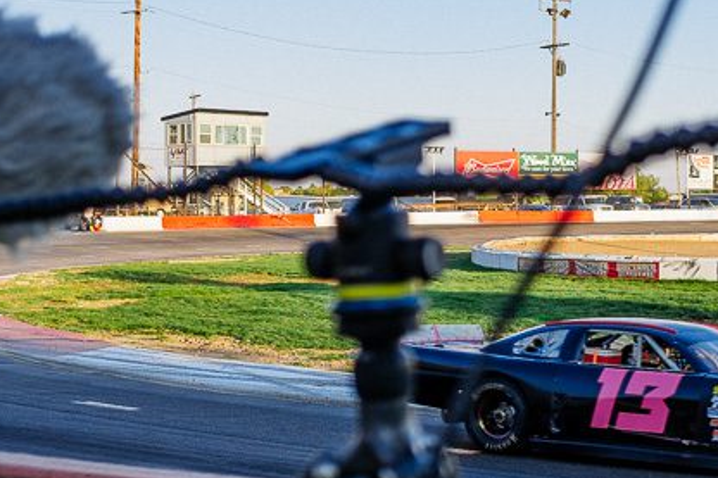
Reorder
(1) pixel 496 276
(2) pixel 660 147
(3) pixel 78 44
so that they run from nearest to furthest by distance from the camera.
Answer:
(2) pixel 660 147 → (3) pixel 78 44 → (1) pixel 496 276

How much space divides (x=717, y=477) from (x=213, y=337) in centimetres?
1213

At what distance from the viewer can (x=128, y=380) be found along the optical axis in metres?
16.6

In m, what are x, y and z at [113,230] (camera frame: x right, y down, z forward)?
(-9.25, -0.31, 52.07)

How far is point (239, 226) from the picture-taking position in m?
54.5

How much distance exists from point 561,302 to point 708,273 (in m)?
5.05

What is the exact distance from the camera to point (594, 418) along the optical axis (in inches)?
429

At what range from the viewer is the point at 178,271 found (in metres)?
34.3

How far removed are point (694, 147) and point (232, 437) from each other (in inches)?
425

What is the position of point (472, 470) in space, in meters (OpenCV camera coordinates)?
(0.89, 1.82, 10.55)

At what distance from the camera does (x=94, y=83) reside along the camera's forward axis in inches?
90.9

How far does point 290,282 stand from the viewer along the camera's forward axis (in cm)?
3019

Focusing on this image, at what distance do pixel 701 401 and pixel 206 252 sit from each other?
3238cm

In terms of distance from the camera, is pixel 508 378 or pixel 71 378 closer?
pixel 508 378

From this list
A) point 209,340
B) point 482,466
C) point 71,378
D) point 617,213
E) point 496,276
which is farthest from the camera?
point 617,213

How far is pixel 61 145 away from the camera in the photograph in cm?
225

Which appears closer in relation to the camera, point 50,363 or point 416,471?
point 416,471

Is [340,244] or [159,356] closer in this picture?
[340,244]

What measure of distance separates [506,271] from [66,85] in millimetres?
29507

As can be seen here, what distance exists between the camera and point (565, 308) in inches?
856

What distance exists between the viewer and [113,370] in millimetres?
17657

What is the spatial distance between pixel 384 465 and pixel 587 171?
486mm

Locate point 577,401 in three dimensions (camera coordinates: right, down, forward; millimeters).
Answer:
(1793, 1335, 11004)
